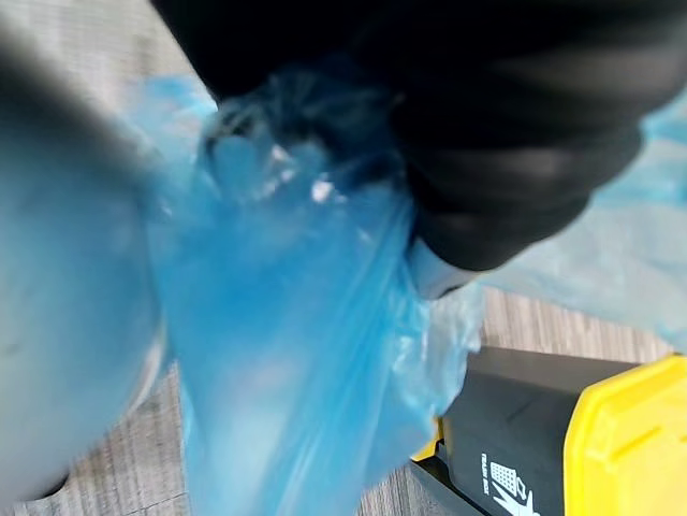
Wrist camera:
Q: Range to the point at x=528, y=401? (in mm) Leave out the unit.
A: 406
Q: Q: distance between the point at x=528, y=401 and the point at x=398, y=241? (in mm) Leave out the unit.
A: 426
Q: Say which is nearer to the lens: the point at x=392, y=489 or the point at x=139, y=187.
A: point at x=139, y=187
Q: How far back from the lens is the point at x=151, y=443? (in mm) Leave out the unit.
A: 488
Q: Camera distance of the point at x=398, y=241? (in mm) Leave out the unit.
A: 76
